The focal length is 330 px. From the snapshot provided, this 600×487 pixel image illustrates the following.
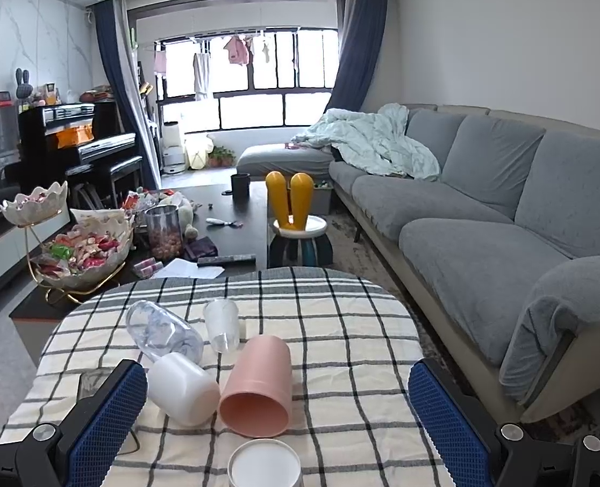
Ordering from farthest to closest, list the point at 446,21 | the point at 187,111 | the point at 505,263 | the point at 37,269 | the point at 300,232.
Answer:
1. the point at 187,111
2. the point at 446,21
3. the point at 300,232
4. the point at 505,263
5. the point at 37,269

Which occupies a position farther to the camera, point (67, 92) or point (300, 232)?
point (67, 92)

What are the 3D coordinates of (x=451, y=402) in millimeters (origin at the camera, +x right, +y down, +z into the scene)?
(43, 44, 78)

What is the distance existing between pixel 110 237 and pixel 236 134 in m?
4.08

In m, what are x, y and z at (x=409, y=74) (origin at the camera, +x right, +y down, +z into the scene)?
(1.133, -1.728, 2.935)

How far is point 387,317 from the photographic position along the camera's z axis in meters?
0.50

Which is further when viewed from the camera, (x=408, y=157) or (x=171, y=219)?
(x=408, y=157)

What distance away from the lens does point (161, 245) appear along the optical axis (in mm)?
887

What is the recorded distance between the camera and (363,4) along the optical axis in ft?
9.09

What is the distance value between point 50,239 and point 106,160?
3.409 ft

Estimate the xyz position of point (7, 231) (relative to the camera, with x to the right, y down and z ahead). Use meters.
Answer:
(-1.695, -0.116, 1.376)

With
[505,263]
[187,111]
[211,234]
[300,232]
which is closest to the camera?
[505,263]

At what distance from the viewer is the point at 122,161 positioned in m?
2.66

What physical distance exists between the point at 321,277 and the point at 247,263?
1.026 ft

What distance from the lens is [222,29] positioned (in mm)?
3453

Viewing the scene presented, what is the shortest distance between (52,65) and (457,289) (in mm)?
3452

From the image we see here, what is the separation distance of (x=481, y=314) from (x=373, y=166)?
4.723ft

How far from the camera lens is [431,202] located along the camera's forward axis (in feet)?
4.52

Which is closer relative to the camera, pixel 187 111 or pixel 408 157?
pixel 408 157

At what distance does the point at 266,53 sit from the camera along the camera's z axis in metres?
3.87

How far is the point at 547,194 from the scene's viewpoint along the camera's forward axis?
1068 mm

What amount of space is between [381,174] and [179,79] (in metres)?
3.56

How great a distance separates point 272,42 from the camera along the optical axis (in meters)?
3.90
